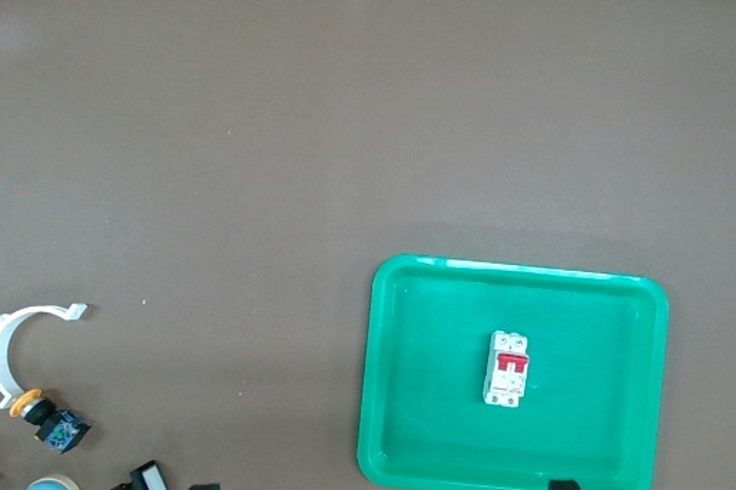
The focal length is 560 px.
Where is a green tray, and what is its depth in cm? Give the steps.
Location: (584, 420)
Opposite edges: (366, 368), (659, 396)
Size in the image = √((659 − 366)² + (396 − 368)²) = 294 px
Actual size ≈ 33.1 cm
Distance = focal length × actual size / size in the image = 560 × 33.1 / 294 = 63.0 cm
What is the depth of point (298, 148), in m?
0.65
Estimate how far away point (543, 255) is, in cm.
64.6
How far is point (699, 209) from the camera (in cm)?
64.0
